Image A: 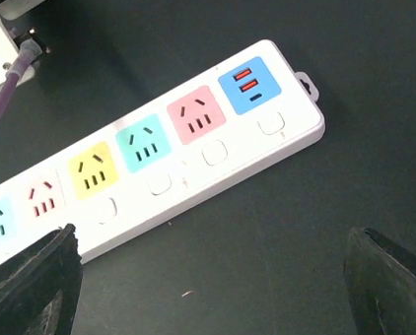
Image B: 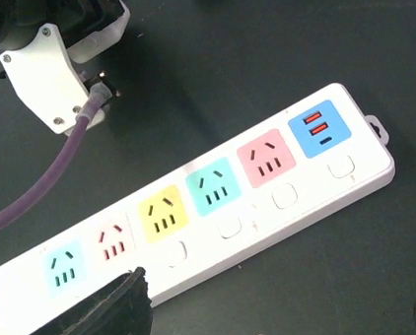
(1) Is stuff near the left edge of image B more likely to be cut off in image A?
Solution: Yes
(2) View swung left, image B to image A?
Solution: No
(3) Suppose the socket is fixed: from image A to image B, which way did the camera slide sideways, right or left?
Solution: Left
